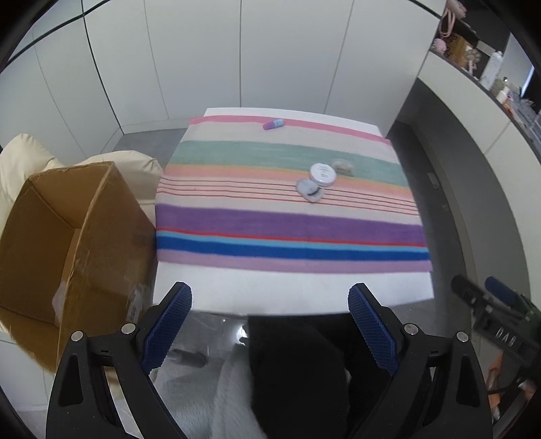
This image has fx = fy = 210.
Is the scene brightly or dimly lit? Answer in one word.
Brightly

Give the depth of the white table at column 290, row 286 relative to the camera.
12.8 in

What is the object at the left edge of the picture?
It is an open brown box, seemingly made of cardboard.

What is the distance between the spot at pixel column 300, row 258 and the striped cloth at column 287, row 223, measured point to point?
2.7 in

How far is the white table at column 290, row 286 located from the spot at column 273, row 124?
15.6 in

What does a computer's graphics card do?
It processes and produces the images that are shown on the screen.

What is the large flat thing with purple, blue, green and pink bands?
It looks like a striped cloth or mat spread over a flat surface.

